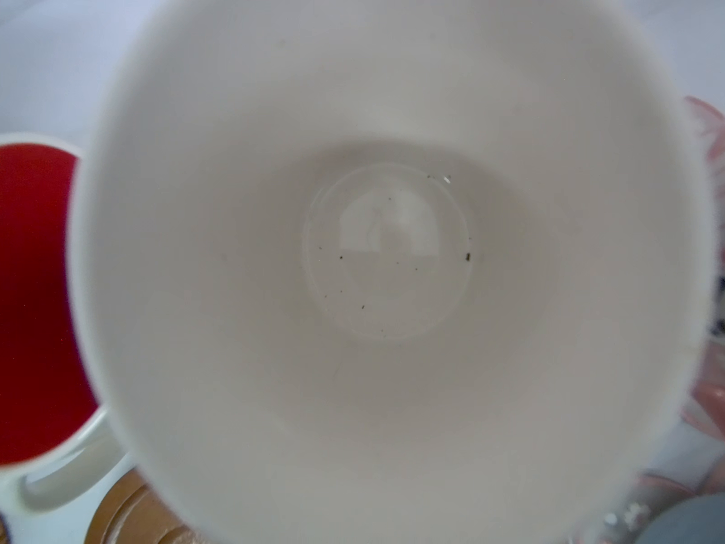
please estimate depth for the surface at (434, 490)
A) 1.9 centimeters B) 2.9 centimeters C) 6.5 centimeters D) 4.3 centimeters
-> C)
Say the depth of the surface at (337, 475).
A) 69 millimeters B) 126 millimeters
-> A)
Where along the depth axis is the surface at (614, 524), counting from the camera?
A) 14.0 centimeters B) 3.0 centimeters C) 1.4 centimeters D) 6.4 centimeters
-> A)
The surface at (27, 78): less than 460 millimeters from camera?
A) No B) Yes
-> B)
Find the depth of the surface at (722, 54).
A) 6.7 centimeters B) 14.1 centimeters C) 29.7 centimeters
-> B)
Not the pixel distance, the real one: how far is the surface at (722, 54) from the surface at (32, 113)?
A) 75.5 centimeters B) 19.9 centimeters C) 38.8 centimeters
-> C)
